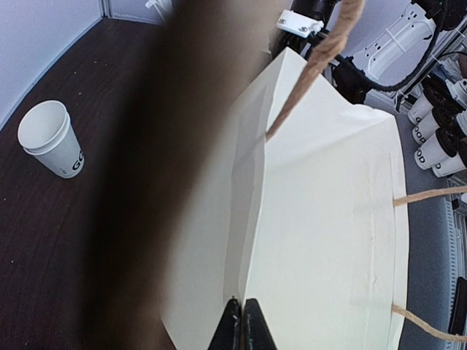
What 3D move, in the hand's own frame, puts the fingertips on the lidless white cup at pixel (46, 134)?
The fingertips need to go 0.306 metres to the left, 0.032 metres up and 0.235 metres forward.

